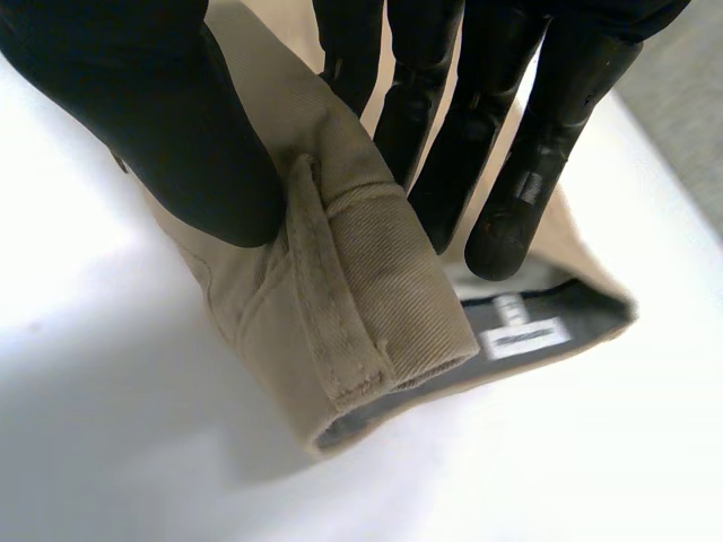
[request] depth from camera for pixel column 663, row 206
In millimetres, please.
[reply] Estimated at 561 mm.
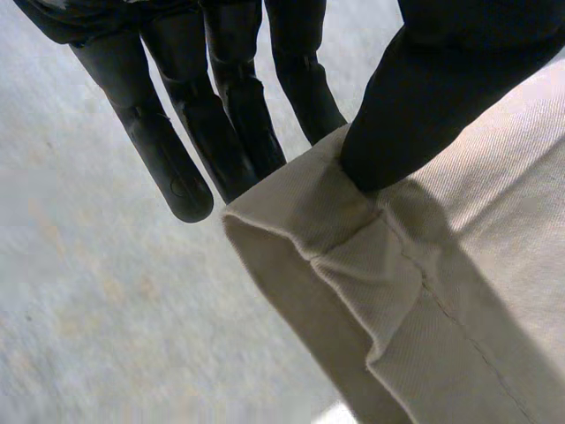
[request] depth from camera for pixel column 34, row 57
In millimetres, please.
[reply] Estimated at 659 mm.
